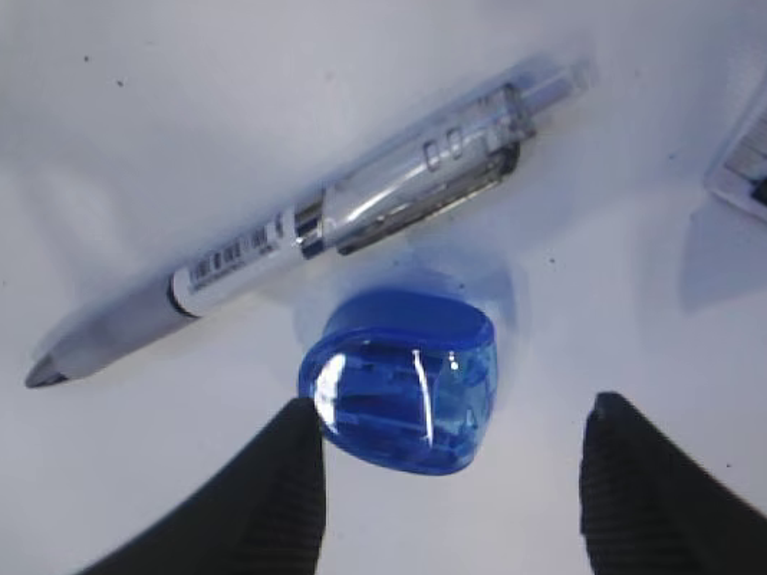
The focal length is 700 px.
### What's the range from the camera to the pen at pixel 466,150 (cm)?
Roughly 13 centimetres.

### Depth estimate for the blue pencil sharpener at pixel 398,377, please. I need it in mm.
143 millimetres.

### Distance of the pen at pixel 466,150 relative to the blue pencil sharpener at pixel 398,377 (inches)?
2 inches

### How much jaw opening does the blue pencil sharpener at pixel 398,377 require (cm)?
That'd be about 4 centimetres.

